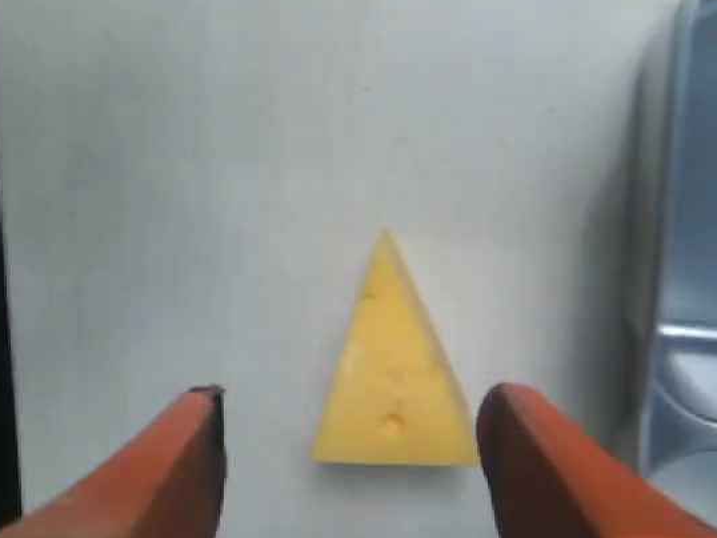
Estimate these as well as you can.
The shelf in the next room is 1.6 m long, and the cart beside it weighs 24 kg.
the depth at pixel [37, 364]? 234mm
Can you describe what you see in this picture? A yellow triangular wedge that looks like cheese lies on a pale grey surface between two orange gripper fingers, with a grey metallic-looking object along the right edge.
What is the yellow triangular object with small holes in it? A cheese wedge, possibly a toy
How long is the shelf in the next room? The shelf in the next room is 1.6 m long.
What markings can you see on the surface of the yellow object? Small round dimples or holes
